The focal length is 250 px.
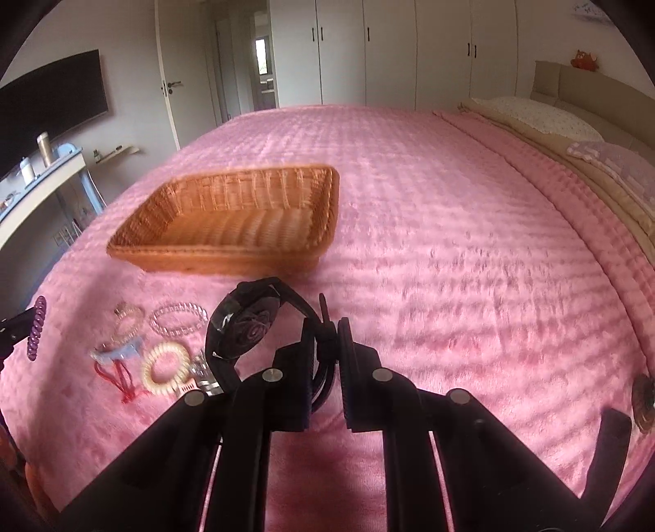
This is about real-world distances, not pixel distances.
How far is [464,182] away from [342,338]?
0.47 m

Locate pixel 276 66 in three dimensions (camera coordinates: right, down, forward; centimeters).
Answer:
(-40.0, -158.3, 151.0)

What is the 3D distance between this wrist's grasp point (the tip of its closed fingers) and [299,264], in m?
0.11

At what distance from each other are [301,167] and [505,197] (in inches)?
15.65

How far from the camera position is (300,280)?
261 millimetres

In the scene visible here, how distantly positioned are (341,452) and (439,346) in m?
0.12

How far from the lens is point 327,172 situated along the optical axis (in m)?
0.32

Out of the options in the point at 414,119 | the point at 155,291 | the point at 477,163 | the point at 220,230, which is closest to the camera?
the point at 155,291

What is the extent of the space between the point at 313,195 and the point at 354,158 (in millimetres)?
224

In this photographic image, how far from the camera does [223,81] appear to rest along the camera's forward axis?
2828 mm

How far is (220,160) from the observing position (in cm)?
56.7

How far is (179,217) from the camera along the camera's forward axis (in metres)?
0.36

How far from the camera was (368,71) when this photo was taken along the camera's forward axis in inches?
59.71

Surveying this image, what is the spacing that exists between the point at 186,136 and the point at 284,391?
262.3 centimetres

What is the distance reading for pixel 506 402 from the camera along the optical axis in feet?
0.48

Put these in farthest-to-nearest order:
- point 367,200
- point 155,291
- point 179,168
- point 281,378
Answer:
point 179,168, point 367,200, point 155,291, point 281,378

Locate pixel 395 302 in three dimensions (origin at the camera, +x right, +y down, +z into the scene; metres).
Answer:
(0.067, 0.035, 0.236)

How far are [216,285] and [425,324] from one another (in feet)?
0.72

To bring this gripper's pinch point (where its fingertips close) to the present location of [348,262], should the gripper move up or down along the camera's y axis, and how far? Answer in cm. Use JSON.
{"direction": "up", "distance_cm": 4.1}

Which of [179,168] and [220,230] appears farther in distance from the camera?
[179,168]

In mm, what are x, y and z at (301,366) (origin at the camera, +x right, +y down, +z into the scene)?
(-9, 35, 83)

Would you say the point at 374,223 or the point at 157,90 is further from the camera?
the point at 157,90

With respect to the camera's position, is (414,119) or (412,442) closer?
(412,442)

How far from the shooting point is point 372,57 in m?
1.43

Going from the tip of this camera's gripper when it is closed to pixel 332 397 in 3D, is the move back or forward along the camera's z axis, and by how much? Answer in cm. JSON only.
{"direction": "forward", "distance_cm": 4.1}

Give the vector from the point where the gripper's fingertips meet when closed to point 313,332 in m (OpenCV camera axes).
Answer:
(-0.007, -0.008, -0.022)

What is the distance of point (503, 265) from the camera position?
0.26m
